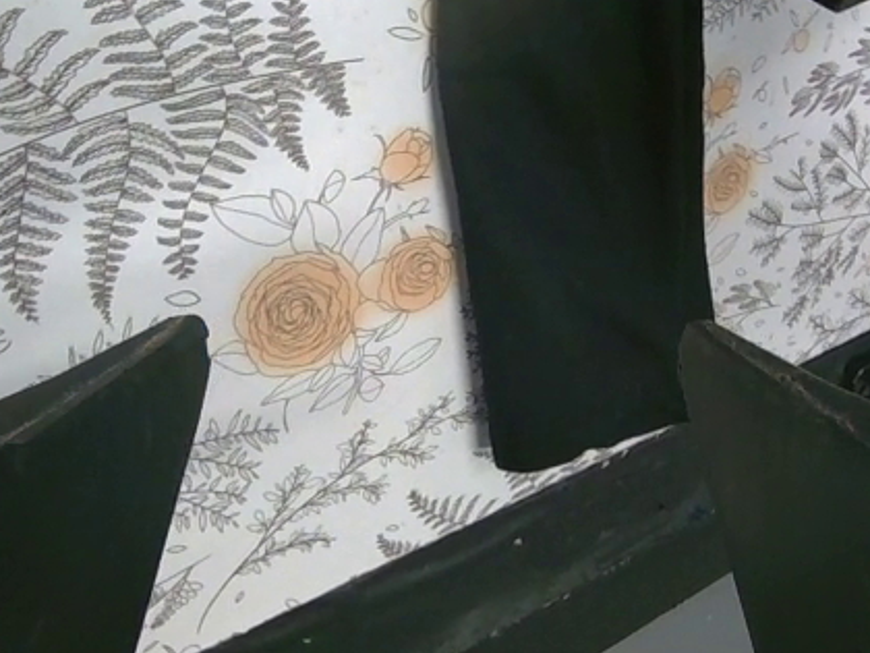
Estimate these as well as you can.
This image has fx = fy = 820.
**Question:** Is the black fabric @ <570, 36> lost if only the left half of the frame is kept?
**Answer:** yes

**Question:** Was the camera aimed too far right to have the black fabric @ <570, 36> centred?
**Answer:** no

